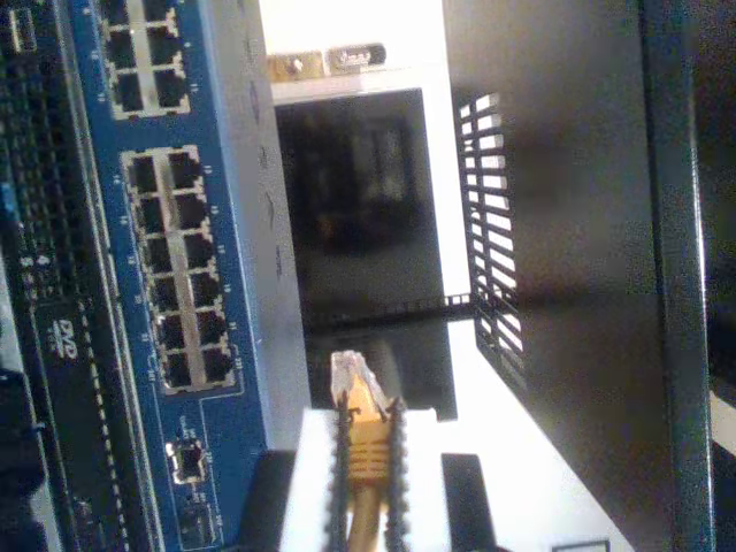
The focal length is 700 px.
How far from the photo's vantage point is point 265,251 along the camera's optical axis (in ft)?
1.018

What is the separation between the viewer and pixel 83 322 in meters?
0.238

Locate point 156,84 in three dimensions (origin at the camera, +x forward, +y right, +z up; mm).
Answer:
(238, -74, 64)

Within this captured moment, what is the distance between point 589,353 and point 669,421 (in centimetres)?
8.4

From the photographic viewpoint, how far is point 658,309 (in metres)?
0.269

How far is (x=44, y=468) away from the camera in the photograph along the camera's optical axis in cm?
24.3

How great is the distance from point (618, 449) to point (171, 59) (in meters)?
0.253

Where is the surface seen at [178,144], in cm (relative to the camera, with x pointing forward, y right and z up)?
(24.2, -6.8, 4.4)

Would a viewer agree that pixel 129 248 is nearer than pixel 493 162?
Yes

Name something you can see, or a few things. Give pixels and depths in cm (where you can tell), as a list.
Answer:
- port rows [182, 270]: 24.8 cm
- cable [363, 454]

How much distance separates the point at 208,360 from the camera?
10.01 inches

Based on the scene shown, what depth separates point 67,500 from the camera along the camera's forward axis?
24.6 cm

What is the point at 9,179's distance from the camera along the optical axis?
227 millimetres

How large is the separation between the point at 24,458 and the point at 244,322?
0.285 feet

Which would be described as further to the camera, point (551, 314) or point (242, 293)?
point (551, 314)

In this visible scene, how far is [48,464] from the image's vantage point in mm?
244

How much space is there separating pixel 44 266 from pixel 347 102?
1.761 ft

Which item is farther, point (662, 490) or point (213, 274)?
point (662, 490)
